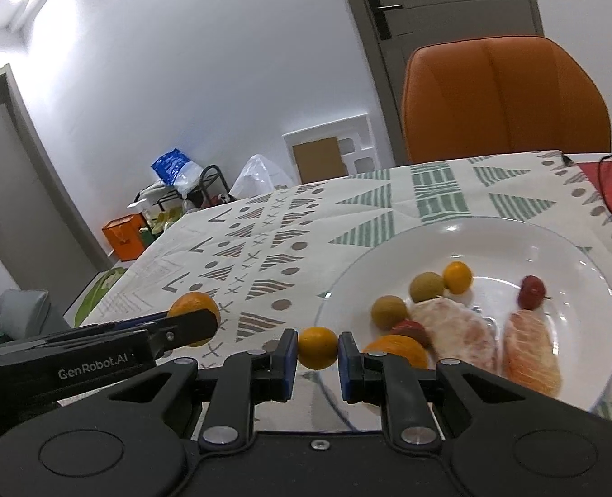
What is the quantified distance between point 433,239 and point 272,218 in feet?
0.852

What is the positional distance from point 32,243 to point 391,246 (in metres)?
2.761

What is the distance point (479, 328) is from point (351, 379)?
0.136 meters

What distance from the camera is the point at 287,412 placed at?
218mm

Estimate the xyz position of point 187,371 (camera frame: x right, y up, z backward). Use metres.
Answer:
(-0.032, -0.033, -0.083)

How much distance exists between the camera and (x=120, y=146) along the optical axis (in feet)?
6.638

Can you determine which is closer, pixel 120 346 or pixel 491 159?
pixel 120 346

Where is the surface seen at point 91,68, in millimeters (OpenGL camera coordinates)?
(-1460, 1220, -1693)

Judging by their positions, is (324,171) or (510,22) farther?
(324,171)

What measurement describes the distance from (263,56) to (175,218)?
111.9cm

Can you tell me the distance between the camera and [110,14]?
1.448 meters

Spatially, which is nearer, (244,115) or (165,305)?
(165,305)

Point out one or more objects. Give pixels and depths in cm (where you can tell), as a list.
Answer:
- white plate [600,293]: 15.4 cm
- orange fruit [396,349]
- small orange kumquat [318,347]: 12.8 cm

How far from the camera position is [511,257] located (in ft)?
0.759

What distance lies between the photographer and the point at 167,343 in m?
0.156

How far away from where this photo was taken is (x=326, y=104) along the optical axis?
157.9cm

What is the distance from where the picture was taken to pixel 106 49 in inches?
62.93

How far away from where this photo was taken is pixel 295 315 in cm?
29.4
